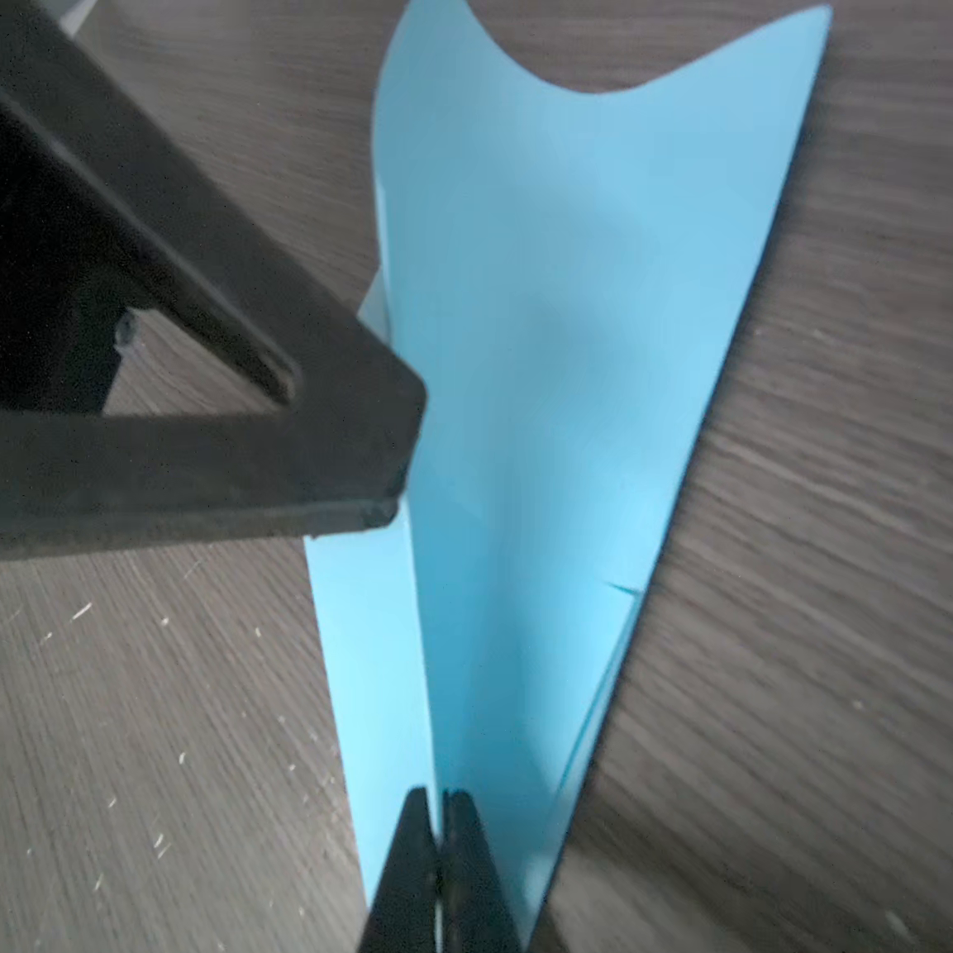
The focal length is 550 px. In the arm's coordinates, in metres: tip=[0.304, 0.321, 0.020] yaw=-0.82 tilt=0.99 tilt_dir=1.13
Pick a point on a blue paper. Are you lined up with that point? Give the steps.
Blue paper: at (607, 307)
Going straight down, the gripper lands at: (463, 815)
Gap right in the picture ≈ 0.037 m
Gap up in the picture ≈ 0.085 m
Picture right, in the arm's axes = (cos(yaw), sin(yaw)) = (cos(-0.82), sin(-0.82)) = (0.682, -0.731)
Picture up, in the arm's axes = (-sin(yaw), cos(yaw)) = (0.731, 0.682)
Move = gap right * picture right + gap up * picture up = 0.037 * (0.682, -0.731) + 0.085 * (0.731, 0.682) = (0.087, 0.031) m
Target = tip + move = (0.304, 0.321) + (0.087, 0.031) = (0.391, 0.352) m
Distance to move = sqrt(0.087^2 + 0.031^2) = 0.092 m
Lined up (within 0.02 m)? 0.092 >= 0.02, so no
